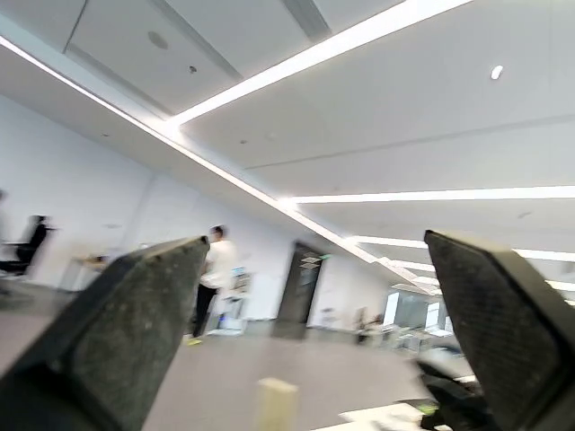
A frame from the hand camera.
Query: Could you tell me how far apart the spot at (492,57) and the spot at (406,101) really are? Use m. Leave out the unit.
Result: 0.55
Query: Where along the depth axis is the spot at (232,35), counting from the camera? Use m. Leave out the unit.
Result: 1.82
Query: What distance separates the spot at (492,57) from the camera? Use m. Leave out the unit.
Result: 1.57
Query: Depth to the spot at (541,56), please. Use m. Leave out the unit.
Result: 1.49
Query: What's the camera depth reading for the spot at (497,40)? Use m. Leave out the unit.
Result: 1.49
Query: Give me the depth of the spot at (406,101). Use m. Leave out the unit.
Result: 2.00
Query: In three-dimensional space, how far apart are the spot at (190,288) and the spot at (173,274)? Use m. Leave out the unit.
Result: 0.01
